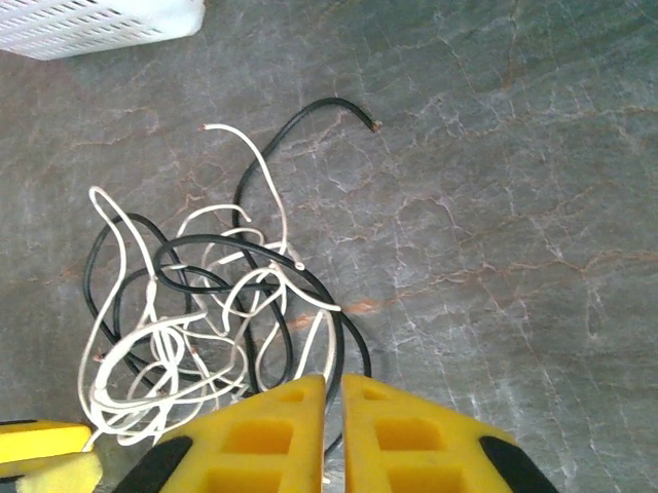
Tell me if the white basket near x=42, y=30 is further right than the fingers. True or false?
False.
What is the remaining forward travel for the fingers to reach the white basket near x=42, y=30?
0.226 m.
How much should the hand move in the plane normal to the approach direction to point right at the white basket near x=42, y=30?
0.190 m left and 0.084 m up.
